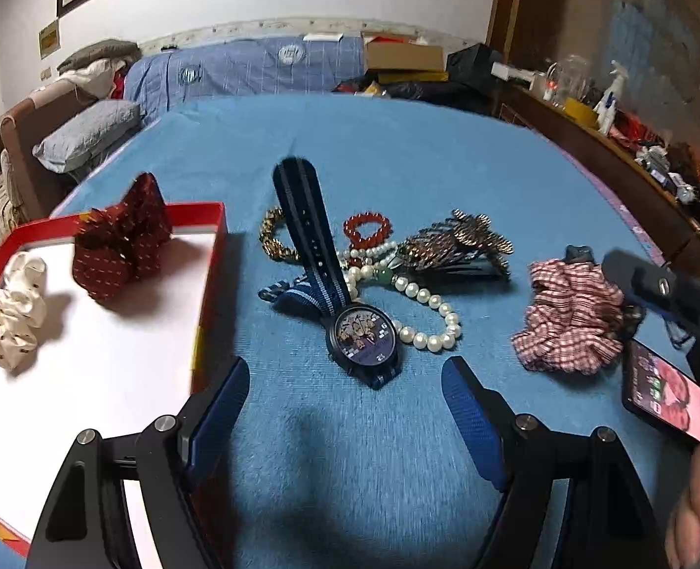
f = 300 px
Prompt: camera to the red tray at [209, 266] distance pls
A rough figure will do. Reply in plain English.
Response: It's about 18 centimeters away.

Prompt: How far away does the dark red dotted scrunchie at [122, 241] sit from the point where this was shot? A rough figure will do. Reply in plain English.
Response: It's 16 centimeters away.

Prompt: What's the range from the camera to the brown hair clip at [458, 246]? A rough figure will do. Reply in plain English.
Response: Approximately 19 centimeters.

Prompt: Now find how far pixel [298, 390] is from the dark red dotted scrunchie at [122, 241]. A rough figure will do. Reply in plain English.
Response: Close to 15 centimeters.

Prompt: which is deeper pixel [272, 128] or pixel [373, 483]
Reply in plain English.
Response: I'd go with pixel [272, 128].

